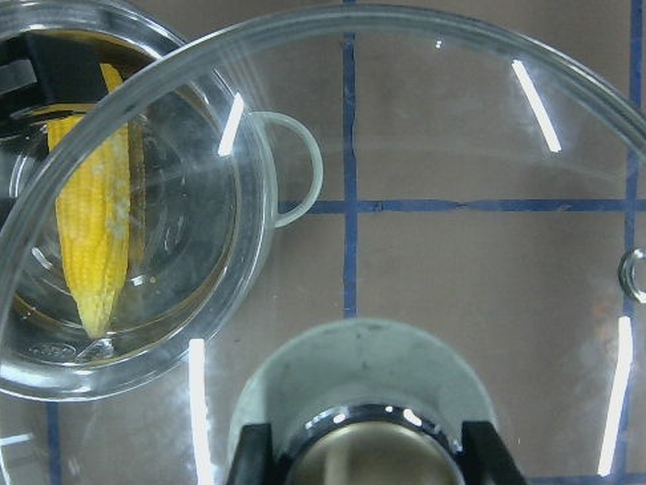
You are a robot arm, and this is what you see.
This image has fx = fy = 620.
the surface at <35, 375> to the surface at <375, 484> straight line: 29 centimetres
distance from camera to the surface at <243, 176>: 38 centimetres
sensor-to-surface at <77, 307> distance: 37 centimetres
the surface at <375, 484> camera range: 13 centimetres
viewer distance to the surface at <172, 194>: 37 centimetres
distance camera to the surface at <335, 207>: 50 centimetres
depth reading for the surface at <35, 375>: 36 centimetres
